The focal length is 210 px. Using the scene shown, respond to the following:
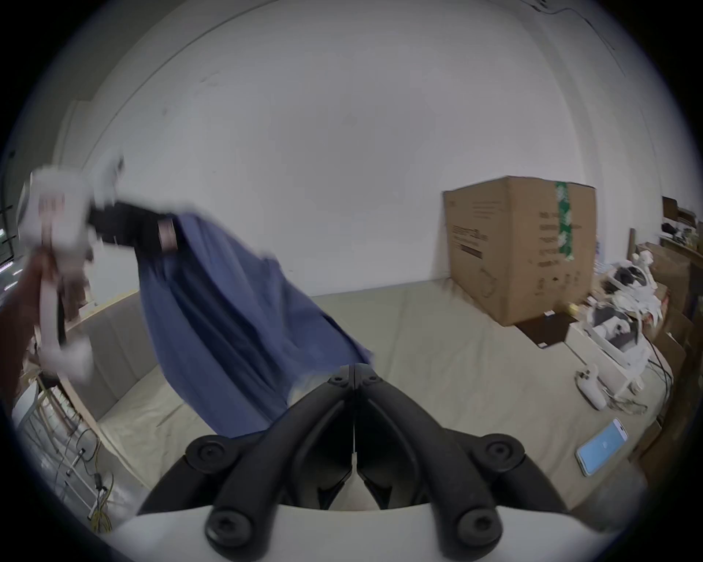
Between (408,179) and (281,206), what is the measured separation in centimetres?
73.8

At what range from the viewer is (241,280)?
0.186m

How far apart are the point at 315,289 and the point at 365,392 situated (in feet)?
3.921

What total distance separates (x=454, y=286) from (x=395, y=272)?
1.147 feet

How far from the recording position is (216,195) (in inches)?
43.67

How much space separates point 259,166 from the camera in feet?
3.438

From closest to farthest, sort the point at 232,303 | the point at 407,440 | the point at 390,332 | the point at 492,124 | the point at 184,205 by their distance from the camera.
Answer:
the point at 407,440, the point at 232,303, the point at 390,332, the point at 492,124, the point at 184,205

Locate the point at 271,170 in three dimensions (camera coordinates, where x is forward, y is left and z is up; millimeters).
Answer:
(1055, 467, 651)

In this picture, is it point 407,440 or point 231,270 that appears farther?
point 231,270

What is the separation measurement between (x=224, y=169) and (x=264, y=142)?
0.325 meters

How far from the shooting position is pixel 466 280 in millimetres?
909

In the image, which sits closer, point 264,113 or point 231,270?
point 231,270

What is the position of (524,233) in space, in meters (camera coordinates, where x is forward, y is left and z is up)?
(0.484, -0.533, 0.147)

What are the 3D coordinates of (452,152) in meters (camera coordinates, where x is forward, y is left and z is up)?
(0.942, -0.575, 0.735)

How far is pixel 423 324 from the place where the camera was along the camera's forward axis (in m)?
0.724

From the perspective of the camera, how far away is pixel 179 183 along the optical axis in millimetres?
1084

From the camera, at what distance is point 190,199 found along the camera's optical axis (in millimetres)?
1122

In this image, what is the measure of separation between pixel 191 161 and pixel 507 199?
181.1 cm

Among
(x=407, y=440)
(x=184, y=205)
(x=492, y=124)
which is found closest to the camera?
(x=407, y=440)

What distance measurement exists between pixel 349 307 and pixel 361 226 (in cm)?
45.9

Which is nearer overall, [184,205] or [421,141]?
[421,141]

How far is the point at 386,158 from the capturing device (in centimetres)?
99.9

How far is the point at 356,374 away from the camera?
0.096 metres
